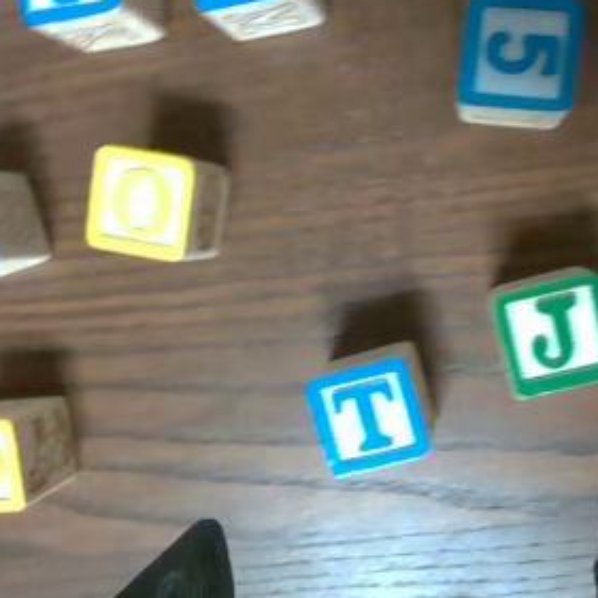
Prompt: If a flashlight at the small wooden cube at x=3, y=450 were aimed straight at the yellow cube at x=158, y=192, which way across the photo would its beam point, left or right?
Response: Right.

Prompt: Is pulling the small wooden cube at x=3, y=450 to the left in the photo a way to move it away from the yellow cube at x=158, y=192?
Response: Yes.

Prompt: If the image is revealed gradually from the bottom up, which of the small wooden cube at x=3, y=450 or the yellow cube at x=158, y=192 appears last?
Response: The yellow cube.

